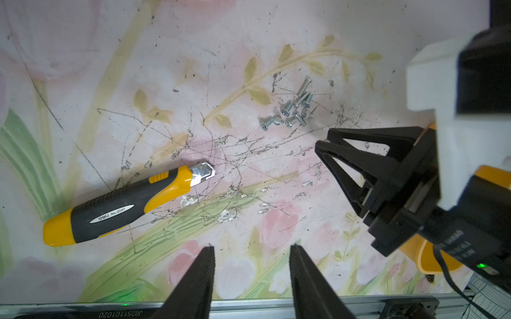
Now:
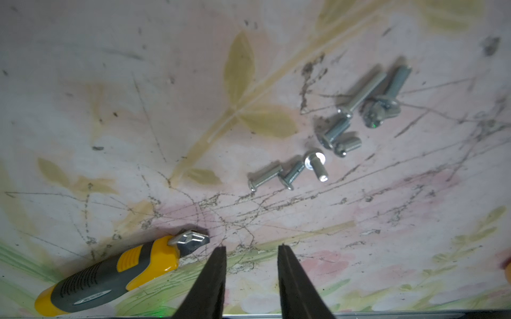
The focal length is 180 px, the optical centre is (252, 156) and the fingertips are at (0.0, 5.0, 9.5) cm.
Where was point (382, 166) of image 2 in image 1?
[306, 131]
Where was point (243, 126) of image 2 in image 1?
[248, 95]
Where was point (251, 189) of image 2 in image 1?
[246, 134]
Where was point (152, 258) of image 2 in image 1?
[179, 173]
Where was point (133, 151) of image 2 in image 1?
[193, 96]
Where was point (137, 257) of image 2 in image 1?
[167, 173]
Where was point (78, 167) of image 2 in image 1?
[157, 100]
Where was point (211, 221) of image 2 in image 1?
[218, 157]
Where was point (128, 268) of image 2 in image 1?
[158, 180]
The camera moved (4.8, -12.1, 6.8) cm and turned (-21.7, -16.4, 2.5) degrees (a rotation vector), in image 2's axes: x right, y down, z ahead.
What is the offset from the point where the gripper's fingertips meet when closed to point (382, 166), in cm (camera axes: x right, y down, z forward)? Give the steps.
Match in image 1: (306, 131)
Lens distortion: small
Without the rotation = (306, 131) rotated by (21.7, 16.4, -2.5) degrees = (381, 38)
Shift in y = 38 − 166 = -128 px
Pixels from centre = 38 − 156 = -118 px
Depth = (focal length × move down − pixels from centre × move ahead) / shift = (180 × (-12.1) − (-118) × 6.8) / (-128) = (-2178 − (-802.4)) / (-128) = -1375.6 / (-128) = 10.7 cm
Right of the camera = (x − centre x) × depth / focal length = (382 − 252) × 10.7 / 180 = 7.7 cm
Down from the camera = (y − centre y) × depth / focal length = (166 − 156) × 10.7 / 180 = 0.6 cm
From the fingertips = (right, down, depth) − fingertips = (7.7, 0.6, 10.7) − (0.0, 5.0, 9.5) = (7.7, -4.4, 1.2) cm
Would closing now pinch that exact spot? no
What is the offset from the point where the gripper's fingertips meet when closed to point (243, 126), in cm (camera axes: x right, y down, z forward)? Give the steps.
Match in image 1: (248, 95)
Lens distortion: small
Without the rotation = (248, 95) rotated by (21.7, 16.4, -2.5) degrees = (302, -3)
Shift in y = -3 − 126 = -129 px
Pixels from centre = -3 − 156 = -159 px
Depth = (focal length × move down − pixels from centre × move ahead) / shift = (180 × (-12.1) − (-159) × 6.8) / (-129) = (-2178 − (-1081.2)) / (-129) = -1096.8 / (-129) = 8.5 cm
Right of the camera = (x − centre x) × depth / focal length = (243 − 252) × 8.5 / 180 = -0.4 cm
Down from the camera = (y − centre y) × depth / focal length = (126 − 156) × 8.5 / 180 = -1.4 cm
From the fingertips = (right, down, depth) − fingertips = (-0.4, -1.4, 8.5) − (0.0, 5.0, 9.5) = (-0.4, -6.4, -1.0) cm
Would closing now pinch that exact spot? no
